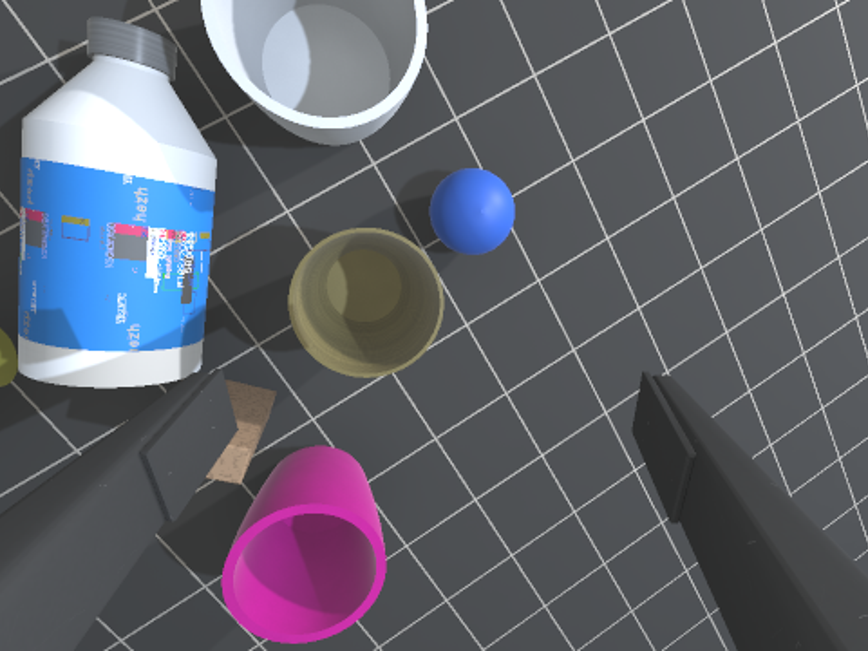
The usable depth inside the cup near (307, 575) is 0.071m.
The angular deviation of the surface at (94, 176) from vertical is 86°.
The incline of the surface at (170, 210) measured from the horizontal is 47°.
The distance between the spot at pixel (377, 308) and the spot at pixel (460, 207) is 0.078m.
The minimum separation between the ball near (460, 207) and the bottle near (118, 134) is 0.100m.
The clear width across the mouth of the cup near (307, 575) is 0.061m.
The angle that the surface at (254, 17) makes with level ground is 85°.
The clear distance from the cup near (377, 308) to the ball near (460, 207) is 0.020m.
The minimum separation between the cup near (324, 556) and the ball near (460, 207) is 0.131m.
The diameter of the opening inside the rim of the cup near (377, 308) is 0.061m.
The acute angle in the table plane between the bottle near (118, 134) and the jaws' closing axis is 81°.
